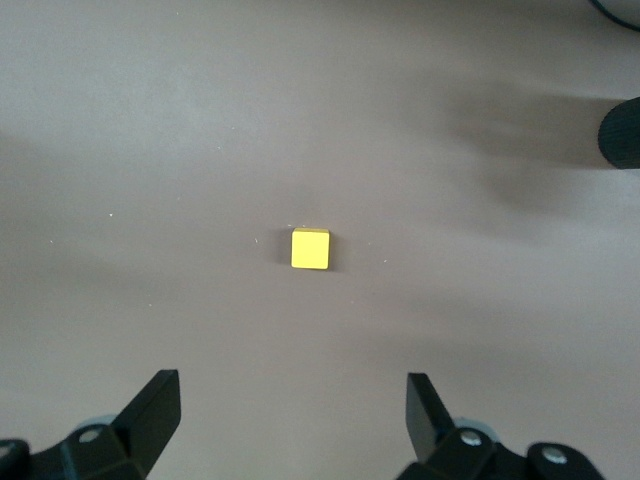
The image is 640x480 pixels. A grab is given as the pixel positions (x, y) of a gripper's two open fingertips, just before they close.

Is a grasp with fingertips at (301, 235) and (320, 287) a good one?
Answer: No

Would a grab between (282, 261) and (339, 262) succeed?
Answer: Yes

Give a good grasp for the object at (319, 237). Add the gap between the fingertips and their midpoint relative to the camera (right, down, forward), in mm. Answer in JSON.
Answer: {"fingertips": [[287, 246], [334, 246]], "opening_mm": 67, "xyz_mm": [-16, 7, 555]}

